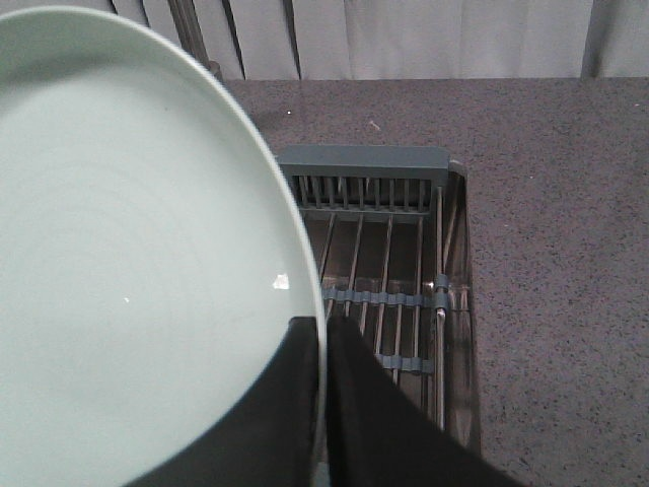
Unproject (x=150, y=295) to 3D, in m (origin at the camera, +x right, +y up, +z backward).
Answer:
(-0.051, -0.021, -0.150)

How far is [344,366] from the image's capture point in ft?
0.300

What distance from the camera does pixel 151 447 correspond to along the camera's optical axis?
0.473 ft

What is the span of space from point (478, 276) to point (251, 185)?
31.2 cm

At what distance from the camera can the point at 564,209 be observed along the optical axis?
459 millimetres

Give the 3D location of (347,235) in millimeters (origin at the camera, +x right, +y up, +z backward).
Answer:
(30, -11, -579)

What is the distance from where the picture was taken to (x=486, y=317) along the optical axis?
0.385m

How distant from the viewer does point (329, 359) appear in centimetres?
10.1

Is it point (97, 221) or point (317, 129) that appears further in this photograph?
point (317, 129)

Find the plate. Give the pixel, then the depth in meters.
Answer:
(131, 265), 0.152 meters

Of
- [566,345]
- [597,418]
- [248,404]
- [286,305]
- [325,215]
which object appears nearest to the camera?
[248,404]

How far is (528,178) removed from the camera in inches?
19.55

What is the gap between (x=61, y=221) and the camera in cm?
15.7

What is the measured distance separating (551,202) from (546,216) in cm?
2.1

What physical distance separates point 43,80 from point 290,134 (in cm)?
45.0

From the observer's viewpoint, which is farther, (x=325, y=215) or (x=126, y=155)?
(x=325, y=215)

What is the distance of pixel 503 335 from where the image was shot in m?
0.371

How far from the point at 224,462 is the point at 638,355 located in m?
0.373
